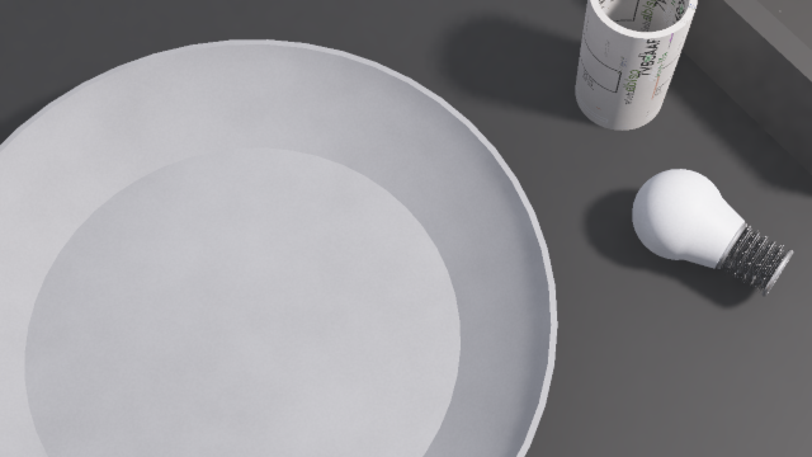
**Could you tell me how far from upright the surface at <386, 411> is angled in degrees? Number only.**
90

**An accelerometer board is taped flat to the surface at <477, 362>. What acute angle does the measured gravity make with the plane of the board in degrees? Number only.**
54

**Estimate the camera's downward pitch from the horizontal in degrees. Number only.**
64

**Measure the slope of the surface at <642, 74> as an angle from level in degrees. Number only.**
89

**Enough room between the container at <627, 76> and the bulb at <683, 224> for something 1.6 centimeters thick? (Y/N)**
Y.

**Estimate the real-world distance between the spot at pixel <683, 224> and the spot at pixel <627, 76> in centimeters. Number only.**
4.9

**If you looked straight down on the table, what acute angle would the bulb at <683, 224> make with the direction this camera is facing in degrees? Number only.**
52

